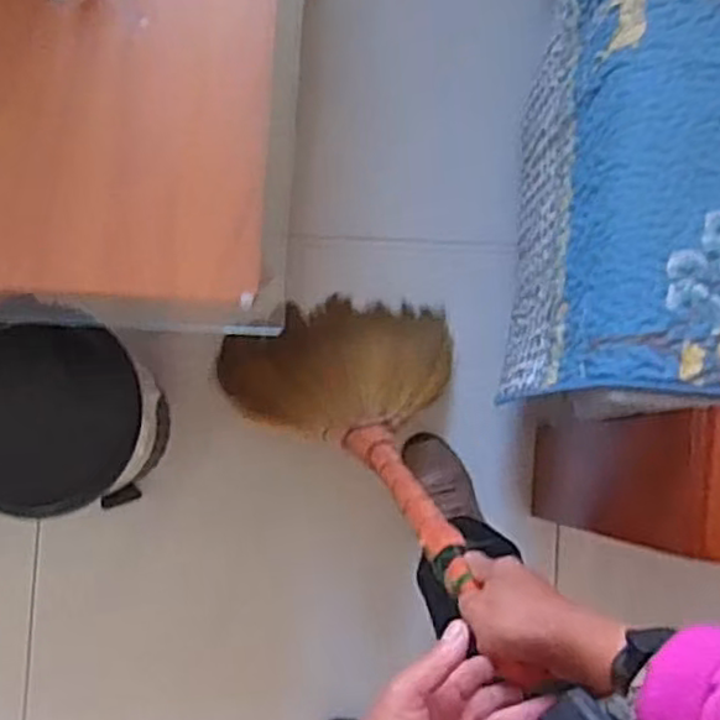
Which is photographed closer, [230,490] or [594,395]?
[594,395]

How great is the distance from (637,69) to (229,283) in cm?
46.3

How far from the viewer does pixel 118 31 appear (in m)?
0.82

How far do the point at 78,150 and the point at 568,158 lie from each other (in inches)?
21.56

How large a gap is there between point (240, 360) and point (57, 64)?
48.2 cm

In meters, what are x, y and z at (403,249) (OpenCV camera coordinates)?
(0.061, -0.161, 1.228)

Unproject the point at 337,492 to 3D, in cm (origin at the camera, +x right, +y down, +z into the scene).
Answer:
(-3.6, 19.6, 118.2)

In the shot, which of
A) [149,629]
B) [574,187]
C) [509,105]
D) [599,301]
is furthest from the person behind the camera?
[509,105]

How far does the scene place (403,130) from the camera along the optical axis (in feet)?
4.72

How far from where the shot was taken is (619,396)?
84.4 cm

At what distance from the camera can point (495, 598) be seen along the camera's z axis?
21.55 inches

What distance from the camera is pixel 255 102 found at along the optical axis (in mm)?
808

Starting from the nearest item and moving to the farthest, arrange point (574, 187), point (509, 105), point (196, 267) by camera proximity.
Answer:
point (196, 267) < point (574, 187) < point (509, 105)

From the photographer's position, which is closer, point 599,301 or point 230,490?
point 599,301

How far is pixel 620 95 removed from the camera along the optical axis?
34.46 inches

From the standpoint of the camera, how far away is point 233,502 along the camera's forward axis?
121.1cm

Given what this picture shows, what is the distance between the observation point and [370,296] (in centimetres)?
124.1

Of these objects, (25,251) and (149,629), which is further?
(149,629)

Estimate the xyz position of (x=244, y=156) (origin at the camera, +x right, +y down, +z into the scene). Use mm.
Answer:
(-115, -197, 800)

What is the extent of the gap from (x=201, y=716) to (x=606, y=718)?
35.92 inches

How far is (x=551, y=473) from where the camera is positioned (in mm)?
1191

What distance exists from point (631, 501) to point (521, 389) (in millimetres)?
183

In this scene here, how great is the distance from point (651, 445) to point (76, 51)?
2.341 ft
